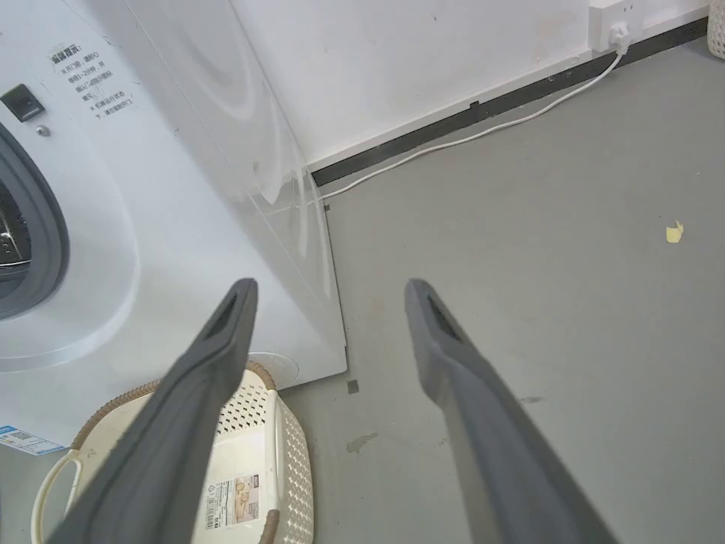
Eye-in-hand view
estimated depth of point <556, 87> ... 33.9 in
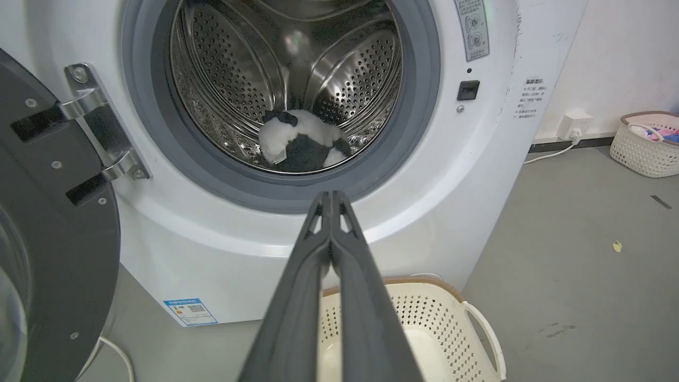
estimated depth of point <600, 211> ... 31.4 in
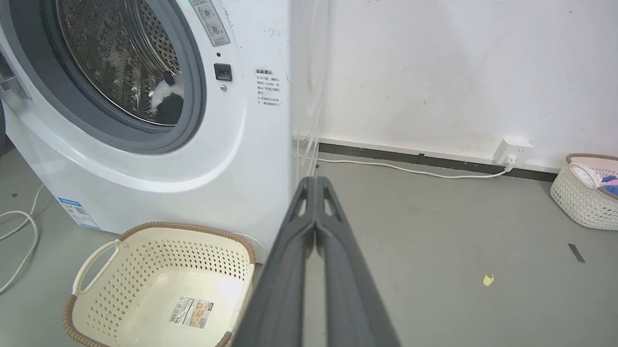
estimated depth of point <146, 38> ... 21.5 in
